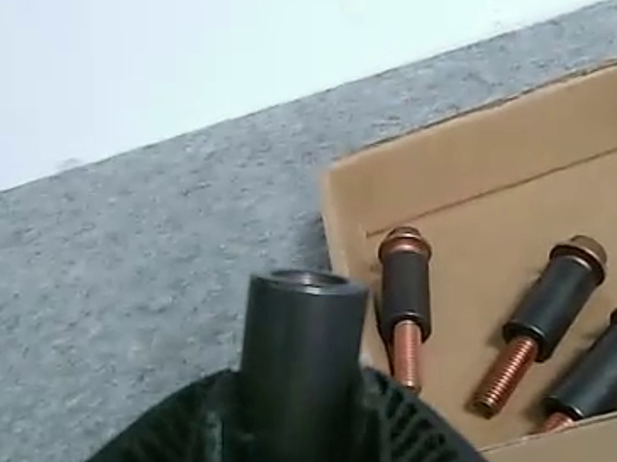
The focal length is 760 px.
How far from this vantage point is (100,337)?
1.107 ft

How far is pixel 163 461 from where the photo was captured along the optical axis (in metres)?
0.10

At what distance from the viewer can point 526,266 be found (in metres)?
0.28

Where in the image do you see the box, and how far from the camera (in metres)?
(482, 158), 0.311 metres

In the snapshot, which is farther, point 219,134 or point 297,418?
point 219,134

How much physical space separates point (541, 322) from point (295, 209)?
154mm

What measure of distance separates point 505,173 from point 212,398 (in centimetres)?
22.7

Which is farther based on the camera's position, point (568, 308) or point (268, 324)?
point (568, 308)

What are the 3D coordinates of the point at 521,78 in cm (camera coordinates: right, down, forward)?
(11.0, -7.9, 39.3)

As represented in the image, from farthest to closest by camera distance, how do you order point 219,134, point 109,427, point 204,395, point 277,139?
point 219,134, point 277,139, point 109,427, point 204,395

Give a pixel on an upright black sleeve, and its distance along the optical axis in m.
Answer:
(297, 363), 0.117 m

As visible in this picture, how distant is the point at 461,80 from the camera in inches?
16.18

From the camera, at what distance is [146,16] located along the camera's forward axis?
42.8 centimetres

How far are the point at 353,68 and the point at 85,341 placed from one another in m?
0.22

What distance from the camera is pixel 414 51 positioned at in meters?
0.44

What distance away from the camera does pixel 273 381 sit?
11.8 cm

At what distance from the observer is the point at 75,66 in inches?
17.51

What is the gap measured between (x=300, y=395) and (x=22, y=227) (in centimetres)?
36.5

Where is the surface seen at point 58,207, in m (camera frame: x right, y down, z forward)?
(-0.145, -0.014, 0.448)
